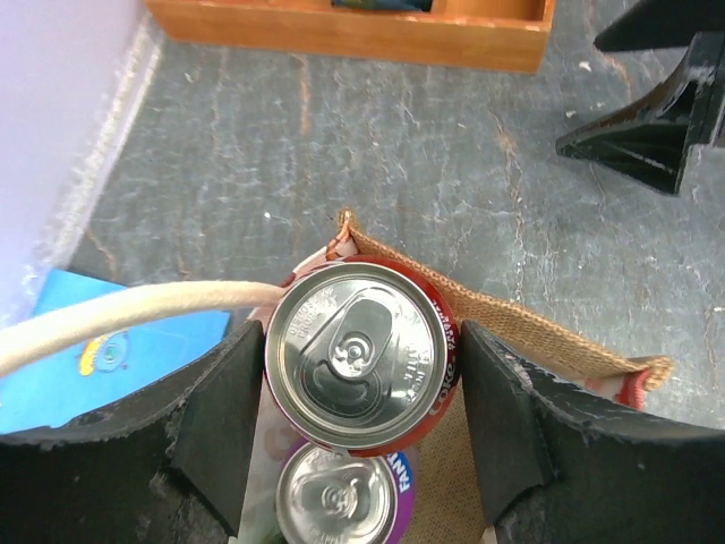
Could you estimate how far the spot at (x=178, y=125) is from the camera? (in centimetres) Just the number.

40.0

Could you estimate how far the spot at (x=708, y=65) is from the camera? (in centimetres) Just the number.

18.3

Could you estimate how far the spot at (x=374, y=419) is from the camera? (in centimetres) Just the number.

12.5

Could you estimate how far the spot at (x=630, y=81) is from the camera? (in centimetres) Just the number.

35.1

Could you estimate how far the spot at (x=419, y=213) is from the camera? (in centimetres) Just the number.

34.5

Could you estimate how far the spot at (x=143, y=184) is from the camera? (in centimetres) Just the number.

38.8

